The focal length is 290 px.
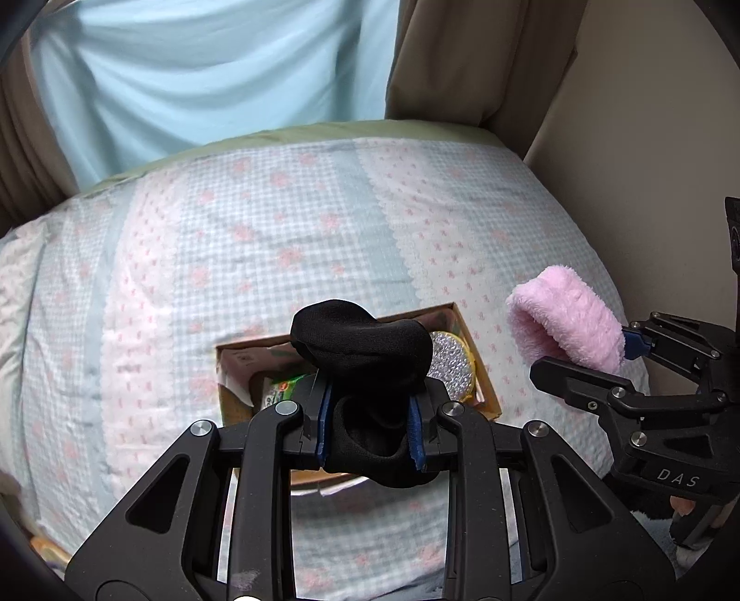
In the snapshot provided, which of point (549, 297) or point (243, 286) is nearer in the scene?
point (549, 297)

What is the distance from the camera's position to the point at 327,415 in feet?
0.262

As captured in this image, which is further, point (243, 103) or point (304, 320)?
point (243, 103)

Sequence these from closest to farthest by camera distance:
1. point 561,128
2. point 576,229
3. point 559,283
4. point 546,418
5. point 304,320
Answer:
point 304,320, point 559,283, point 546,418, point 576,229, point 561,128

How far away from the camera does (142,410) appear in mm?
313

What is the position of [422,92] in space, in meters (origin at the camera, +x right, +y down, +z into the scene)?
(0.157, -0.584, 0.718)

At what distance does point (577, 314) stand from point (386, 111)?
2.933 ft

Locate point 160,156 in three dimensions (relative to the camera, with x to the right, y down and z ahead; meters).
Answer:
(-0.792, -0.475, 0.773)

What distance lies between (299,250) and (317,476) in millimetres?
371

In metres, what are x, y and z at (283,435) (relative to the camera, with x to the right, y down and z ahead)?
(-0.025, 0.044, 0.071)

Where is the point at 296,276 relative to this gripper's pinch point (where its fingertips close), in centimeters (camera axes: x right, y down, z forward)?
(-12.7, -4.7, 34.3)

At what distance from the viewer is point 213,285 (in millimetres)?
442

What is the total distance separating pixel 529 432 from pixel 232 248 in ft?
1.729

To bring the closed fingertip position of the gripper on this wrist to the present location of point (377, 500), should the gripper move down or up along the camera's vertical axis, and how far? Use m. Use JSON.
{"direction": "down", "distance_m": 0.266}

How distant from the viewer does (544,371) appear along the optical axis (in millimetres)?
114

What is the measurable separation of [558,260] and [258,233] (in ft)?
2.167

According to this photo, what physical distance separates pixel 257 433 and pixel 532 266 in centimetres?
62.2

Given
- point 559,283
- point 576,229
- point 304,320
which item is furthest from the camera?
point 576,229

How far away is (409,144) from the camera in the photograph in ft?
2.267

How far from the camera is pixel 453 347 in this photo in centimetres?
35.3

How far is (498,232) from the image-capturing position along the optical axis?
1.912 feet

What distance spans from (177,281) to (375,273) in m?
0.368

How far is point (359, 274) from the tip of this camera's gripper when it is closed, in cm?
36.5

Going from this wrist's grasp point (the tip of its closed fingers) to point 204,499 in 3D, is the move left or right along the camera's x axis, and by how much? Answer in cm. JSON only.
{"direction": "left", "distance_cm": 4.0}

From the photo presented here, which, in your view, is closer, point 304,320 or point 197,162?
point 304,320

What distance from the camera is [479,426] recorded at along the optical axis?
0.226ft

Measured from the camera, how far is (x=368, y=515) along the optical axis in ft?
0.972
